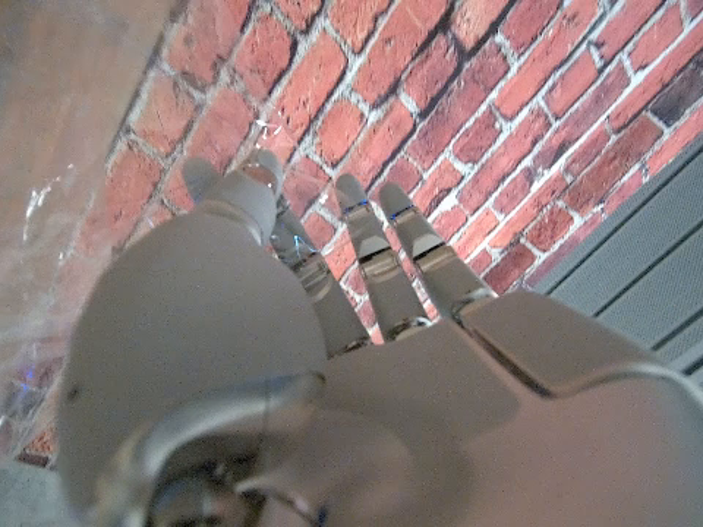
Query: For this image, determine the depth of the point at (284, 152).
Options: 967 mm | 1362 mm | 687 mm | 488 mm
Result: 488 mm
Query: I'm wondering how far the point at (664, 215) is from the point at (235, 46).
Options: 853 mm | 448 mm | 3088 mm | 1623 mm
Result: 1623 mm
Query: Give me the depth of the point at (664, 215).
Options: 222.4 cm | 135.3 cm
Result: 135.3 cm
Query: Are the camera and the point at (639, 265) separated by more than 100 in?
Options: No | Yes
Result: No
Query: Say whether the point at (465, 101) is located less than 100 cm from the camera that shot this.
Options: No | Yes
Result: Yes
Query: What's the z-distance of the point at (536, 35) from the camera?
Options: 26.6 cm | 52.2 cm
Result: 52.2 cm
